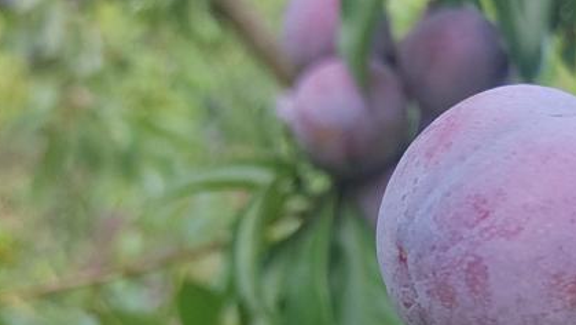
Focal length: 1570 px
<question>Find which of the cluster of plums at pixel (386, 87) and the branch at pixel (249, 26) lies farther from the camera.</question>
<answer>branch</answer>
